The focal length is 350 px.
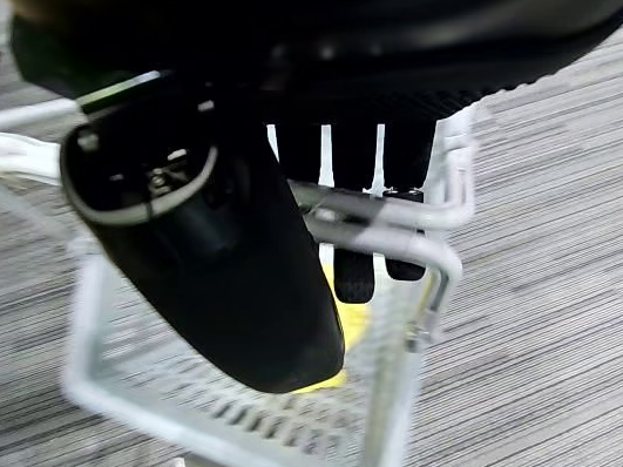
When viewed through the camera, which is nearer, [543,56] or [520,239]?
[543,56]

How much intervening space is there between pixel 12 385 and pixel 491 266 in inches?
34.51

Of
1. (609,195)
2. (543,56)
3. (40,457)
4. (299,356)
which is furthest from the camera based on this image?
(609,195)

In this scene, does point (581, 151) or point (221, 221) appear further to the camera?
point (581, 151)

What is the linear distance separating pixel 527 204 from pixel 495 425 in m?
0.440

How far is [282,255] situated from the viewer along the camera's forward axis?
6.6 centimetres

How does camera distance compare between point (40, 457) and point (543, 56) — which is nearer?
point (543, 56)

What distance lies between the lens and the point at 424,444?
550 millimetres

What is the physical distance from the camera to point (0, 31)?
3.482 feet

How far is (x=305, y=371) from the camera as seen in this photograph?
85mm

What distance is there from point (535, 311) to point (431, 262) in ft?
2.155

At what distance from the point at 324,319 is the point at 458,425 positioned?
23.79 inches

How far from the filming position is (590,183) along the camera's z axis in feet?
2.464

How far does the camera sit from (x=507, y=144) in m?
0.811

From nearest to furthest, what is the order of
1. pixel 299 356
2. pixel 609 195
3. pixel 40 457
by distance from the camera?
1. pixel 299 356
2. pixel 40 457
3. pixel 609 195

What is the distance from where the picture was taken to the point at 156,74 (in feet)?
0.169

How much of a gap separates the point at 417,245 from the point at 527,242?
714 millimetres

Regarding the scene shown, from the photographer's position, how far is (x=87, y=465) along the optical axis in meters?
0.556

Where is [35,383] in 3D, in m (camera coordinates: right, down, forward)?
(-0.464, 0.252, 0.615)

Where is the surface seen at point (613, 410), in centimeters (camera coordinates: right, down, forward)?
(49.2, 28.8, 55.4)

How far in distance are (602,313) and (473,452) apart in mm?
350

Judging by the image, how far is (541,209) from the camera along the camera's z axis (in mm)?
727

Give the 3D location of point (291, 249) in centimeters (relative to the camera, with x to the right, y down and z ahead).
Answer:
(-0.4, 0.3, 6.7)
